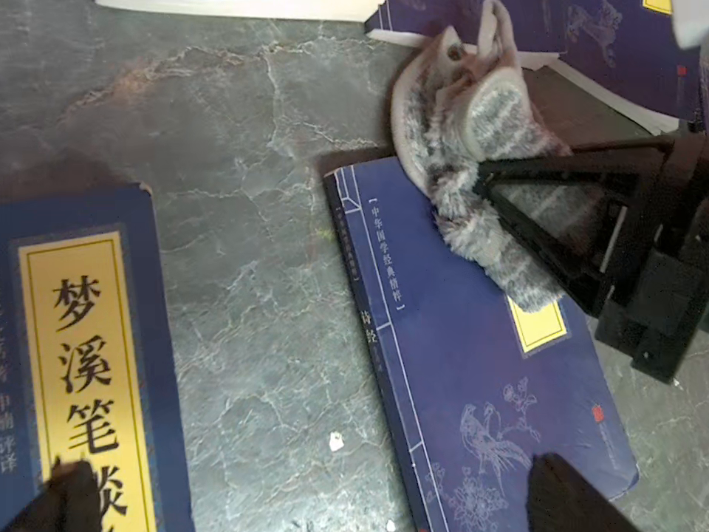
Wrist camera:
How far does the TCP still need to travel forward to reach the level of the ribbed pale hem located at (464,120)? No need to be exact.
Roughly 15 centimeters.
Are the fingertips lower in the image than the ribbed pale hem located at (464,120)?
Yes.
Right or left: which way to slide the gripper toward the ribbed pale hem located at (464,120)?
Right.
